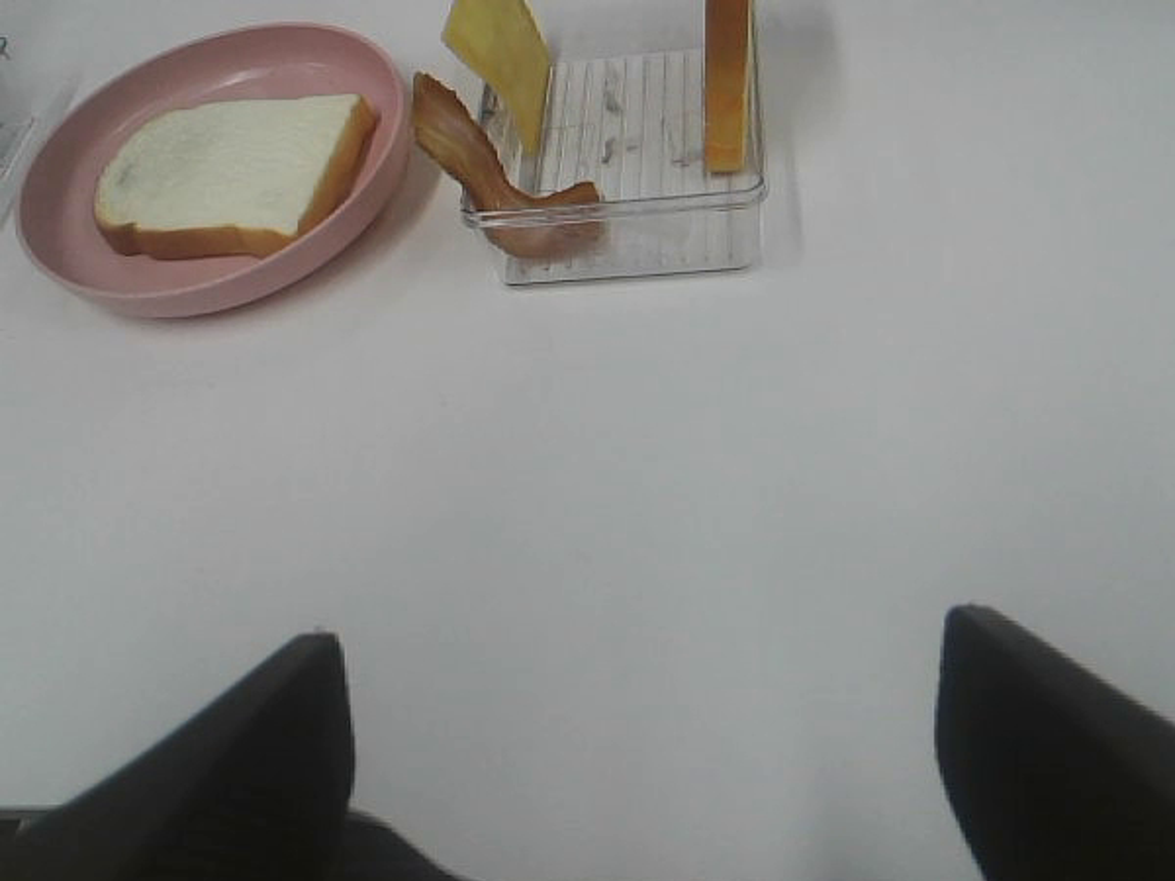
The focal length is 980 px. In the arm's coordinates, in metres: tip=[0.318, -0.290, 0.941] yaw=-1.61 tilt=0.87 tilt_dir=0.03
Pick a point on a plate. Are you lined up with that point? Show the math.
Plate: at (216, 294)
Spot straight below the gripper: (666, 861)
Offset right in the image ~ -0.201 m
Offset up in the image ~ 0.245 m
Image right, in the arm's axes = (cos(yaw), sin(yaw)) = (cos(-1.61), sin(-1.61)) = (-0.039, -0.999)
Image up, in the arm's axes = (-sin(yaw), cos(yaw)) = (0.999, -0.039)
Move = offset right * image right + offset up * image up = -0.201 * (-0.039, -0.999) + 0.245 * (0.999, -0.039) = (0.253, 0.191) m
New position = tip + move = (0.318, -0.290) + (0.253, 0.191) = (0.571, -0.099) m
Distance to move = sqrt(0.253**2 + 0.191**2) = 0.317 m
Lined up (within 0.02 m)? 0.317 >= 0.02, so no
